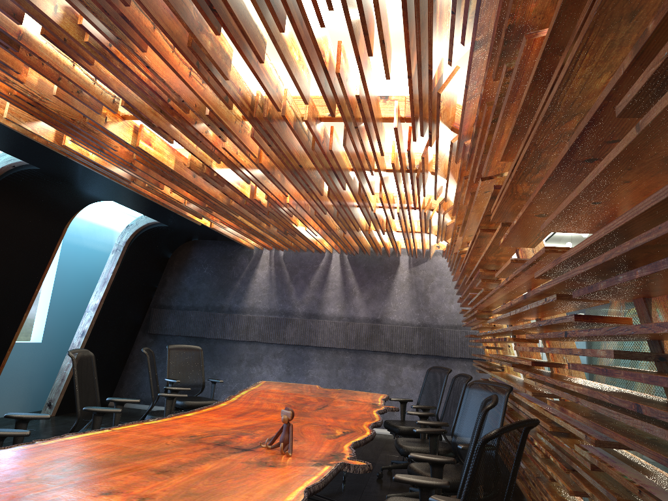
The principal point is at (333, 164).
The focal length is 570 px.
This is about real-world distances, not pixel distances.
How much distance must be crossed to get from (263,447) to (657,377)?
103 inches

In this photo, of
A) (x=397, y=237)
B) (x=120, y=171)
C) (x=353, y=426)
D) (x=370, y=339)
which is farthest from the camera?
(x=370, y=339)

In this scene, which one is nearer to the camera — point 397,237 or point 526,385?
point 526,385

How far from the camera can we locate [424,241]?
29.0 ft

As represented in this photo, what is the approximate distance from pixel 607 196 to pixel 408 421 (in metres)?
5.92

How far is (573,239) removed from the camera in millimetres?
6614

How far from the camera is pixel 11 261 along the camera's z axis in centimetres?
704

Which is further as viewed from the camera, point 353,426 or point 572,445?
point 353,426

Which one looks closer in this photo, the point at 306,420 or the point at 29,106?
the point at 29,106

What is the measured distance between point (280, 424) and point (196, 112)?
8.00 ft

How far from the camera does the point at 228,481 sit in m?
2.62

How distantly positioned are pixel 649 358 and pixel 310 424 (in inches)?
130

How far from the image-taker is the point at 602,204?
1.78 meters

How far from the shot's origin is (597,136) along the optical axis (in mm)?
1594

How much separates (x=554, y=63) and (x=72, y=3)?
86.3 inches

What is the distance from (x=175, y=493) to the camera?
2.38m

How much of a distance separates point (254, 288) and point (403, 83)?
6.73 meters

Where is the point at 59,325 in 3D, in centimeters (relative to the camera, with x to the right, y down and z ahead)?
(-462, 271, 964)

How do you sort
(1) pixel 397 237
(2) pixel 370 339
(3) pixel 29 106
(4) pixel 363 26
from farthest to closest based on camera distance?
(2) pixel 370 339, (1) pixel 397 237, (3) pixel 29 106, (4) pixel 363 26

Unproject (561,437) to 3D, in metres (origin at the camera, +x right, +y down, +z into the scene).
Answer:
(1.23, 1.48, 3.10)

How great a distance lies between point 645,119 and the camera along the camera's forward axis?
117 cm

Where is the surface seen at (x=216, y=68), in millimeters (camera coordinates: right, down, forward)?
(-672, -554, 3282)

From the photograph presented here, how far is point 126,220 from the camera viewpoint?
11.7 metres
